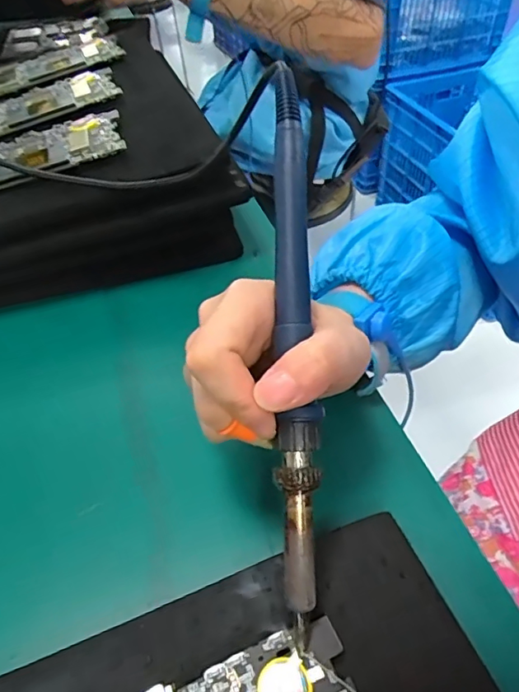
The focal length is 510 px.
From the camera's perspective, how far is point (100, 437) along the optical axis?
0.431 metres

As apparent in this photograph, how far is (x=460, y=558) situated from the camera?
0.258 meters

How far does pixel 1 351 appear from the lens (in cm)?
37.5

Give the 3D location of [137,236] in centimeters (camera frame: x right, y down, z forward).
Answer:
(-8.6, -7.8, 36.3)

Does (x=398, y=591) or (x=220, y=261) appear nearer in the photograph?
(x=398, y=591)

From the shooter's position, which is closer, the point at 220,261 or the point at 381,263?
the point at 381,263

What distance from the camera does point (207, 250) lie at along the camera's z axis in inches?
15.24

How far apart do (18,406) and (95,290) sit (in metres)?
0.112

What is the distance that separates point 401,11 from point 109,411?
1.482 metres

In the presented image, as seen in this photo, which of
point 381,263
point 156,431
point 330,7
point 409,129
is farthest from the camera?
point 409,129

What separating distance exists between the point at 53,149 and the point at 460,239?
0.287 m

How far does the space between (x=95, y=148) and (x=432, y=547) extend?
330 mm

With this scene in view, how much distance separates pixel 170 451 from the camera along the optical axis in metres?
0.454

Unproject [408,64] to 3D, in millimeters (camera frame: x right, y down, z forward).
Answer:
(442, -836, 1518)

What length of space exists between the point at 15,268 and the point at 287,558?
0.269 meters

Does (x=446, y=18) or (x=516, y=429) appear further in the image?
(x=446, y=18)

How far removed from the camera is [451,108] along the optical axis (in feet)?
5.133

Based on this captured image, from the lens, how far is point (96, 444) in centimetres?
43.1

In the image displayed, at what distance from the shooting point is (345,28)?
60.9 cm

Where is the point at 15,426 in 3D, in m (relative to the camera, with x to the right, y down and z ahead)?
(-0.191, 0.063, 0.401)

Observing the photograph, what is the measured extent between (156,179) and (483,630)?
1.011 ft

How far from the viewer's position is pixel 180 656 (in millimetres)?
202

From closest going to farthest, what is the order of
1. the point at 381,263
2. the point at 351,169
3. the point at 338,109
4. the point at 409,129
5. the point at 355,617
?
the point at 355,617
the point at 381,263
the point at 338,109
the point at 351,169
the point at 409,129
